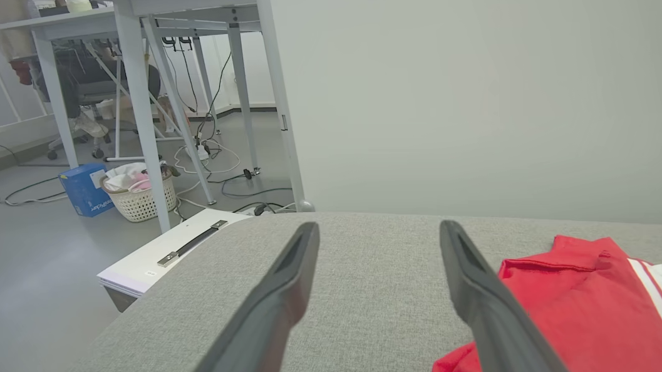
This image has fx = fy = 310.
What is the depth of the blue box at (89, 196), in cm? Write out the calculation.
Physical size ≈ 21.7 cm
Edge pixels: (79, 166), (96, 214)
Size in the image = √((96 − 79)² + (214 − 166)²) = 51 px
Distance = focal length × physical size ÷ size in the image = 310 × 21.7 ÷ 51 = 131.9 cm
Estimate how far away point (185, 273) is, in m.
0.377
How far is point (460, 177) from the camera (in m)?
0.643
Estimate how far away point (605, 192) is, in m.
0.587
